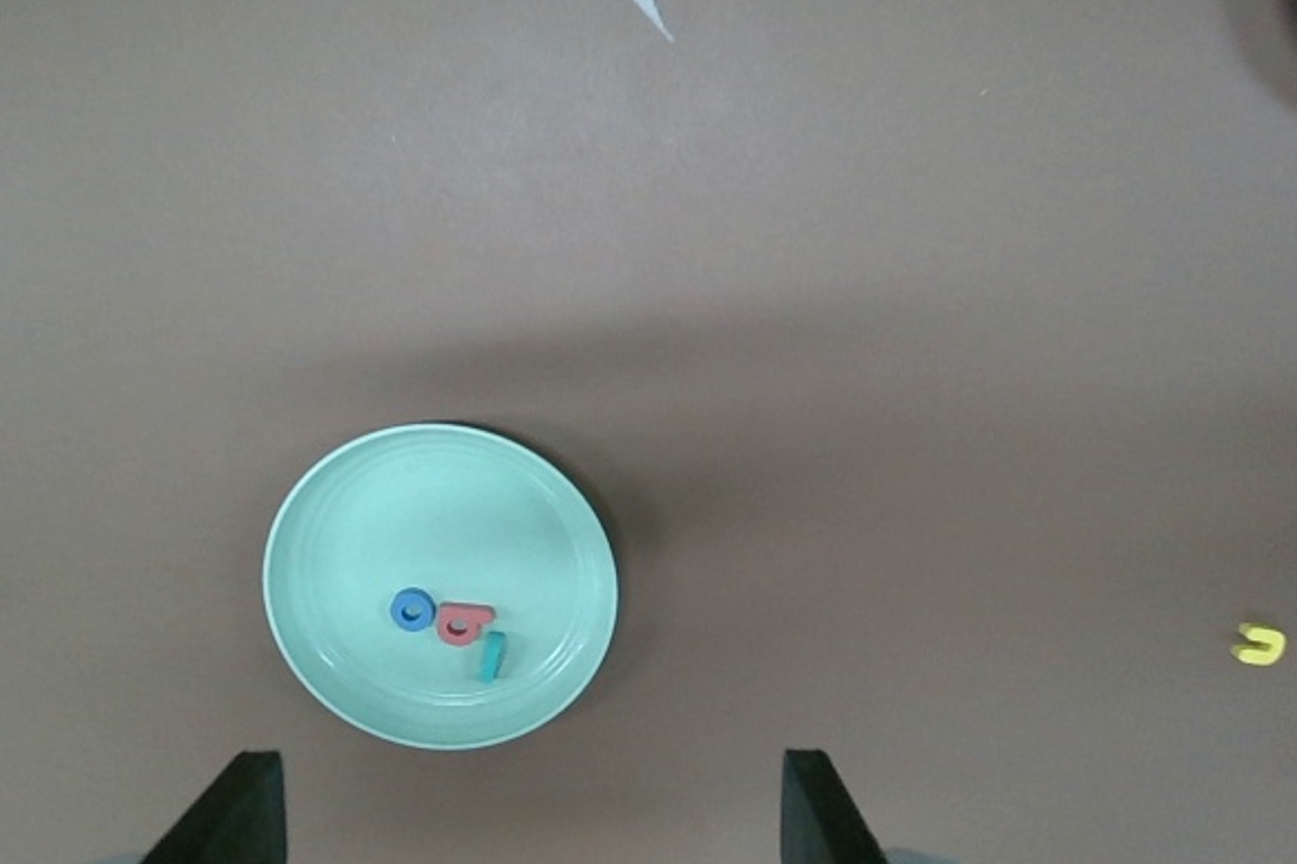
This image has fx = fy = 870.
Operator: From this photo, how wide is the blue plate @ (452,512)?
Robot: around 19.9 cm
